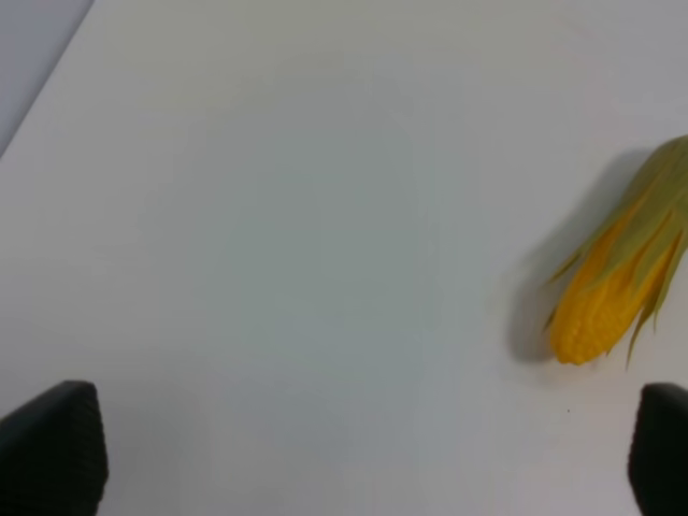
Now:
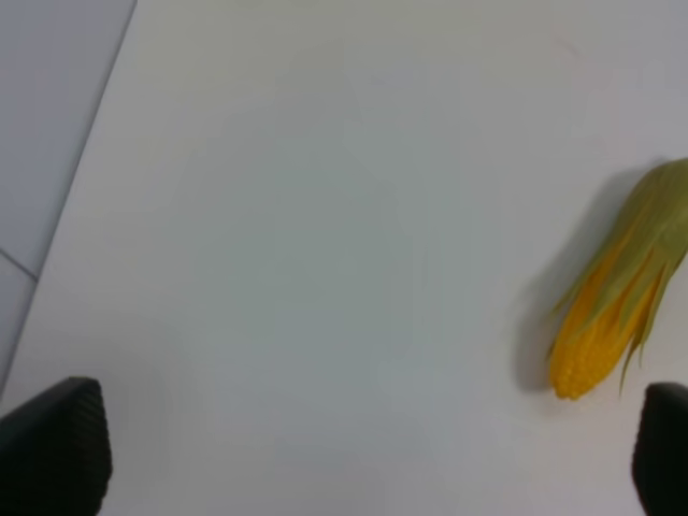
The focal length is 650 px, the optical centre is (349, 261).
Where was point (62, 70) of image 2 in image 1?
out of view
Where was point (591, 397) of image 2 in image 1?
[594, 372]
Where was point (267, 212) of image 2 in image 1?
[251, 153]
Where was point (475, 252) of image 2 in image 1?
[474, 214]
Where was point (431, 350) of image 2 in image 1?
[420, 309]
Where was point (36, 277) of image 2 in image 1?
out of view
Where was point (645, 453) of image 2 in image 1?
on the gripper
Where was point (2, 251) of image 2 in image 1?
out of view
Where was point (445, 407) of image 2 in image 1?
[432, 370]
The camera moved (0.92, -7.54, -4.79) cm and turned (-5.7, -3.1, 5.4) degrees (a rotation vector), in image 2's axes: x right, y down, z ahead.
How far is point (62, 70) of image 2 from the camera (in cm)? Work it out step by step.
Match in image 1: out of view, so can't triangulate
Estimated depth: about 49.8 cm
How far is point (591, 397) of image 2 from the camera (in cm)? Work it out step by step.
Match in image 1: (594, 372)
Lens distortion: small
Corrected for the turn = (594, 372) rotated by (5.7, 3.1, -5.4) degrees = (639, 283)
Shift in y = 283 - 397 = -114 px
Pixels from centre = 283 - 261 = 22 px
Depth = (focal length * move down - pixels from centre * move ahead) / shift = (650 * (-7.54) - 22 * (-4.79)) / (-114) = (-4901 - (-105.38)) / (-114) = -4795.62 / (-114) = 42.1 cm
